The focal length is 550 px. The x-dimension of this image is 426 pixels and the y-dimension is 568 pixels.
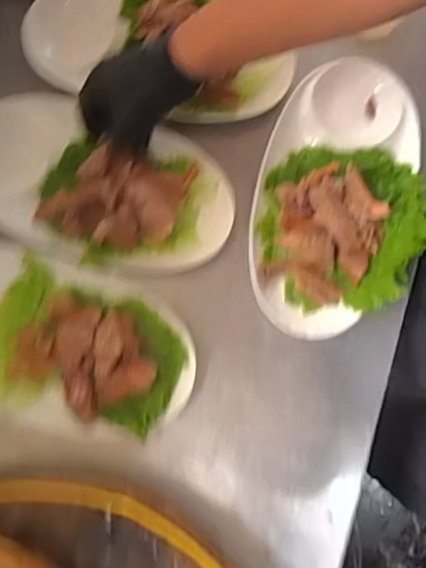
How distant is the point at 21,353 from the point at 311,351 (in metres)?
0.303

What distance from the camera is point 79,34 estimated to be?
2.003ft

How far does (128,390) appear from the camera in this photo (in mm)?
570

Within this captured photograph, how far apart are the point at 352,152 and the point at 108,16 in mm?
324

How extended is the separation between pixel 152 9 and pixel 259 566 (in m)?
0.622

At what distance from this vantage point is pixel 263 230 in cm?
59.0

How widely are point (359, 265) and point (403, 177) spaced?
0.114m

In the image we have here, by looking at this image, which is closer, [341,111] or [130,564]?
[130,564]

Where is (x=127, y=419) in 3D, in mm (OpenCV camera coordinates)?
(-88, 137, 574)

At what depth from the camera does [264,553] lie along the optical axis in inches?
24.23

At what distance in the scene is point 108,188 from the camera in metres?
0.563

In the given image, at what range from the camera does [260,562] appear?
2.025 feet

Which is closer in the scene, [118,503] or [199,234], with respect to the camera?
[118,503]

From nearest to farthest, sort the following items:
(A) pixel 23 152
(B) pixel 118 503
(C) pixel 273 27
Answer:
(C) pixel 273 27
(B) pixel 118 503
(A) pixel 23 152

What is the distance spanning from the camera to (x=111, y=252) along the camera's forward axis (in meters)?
0.580

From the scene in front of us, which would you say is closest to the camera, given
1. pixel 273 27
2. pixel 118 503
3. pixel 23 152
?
pixel 273 27

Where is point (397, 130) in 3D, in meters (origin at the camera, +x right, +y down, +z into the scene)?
(0.212, -0.178, 0.637)

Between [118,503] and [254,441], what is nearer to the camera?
[118,503]

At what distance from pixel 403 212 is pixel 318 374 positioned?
0.194m

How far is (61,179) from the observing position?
0.593 metres

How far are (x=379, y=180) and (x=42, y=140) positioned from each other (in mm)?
373

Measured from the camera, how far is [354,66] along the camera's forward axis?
0.615m

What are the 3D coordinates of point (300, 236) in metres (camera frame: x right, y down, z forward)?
(0.092, -0.051, 0.591)
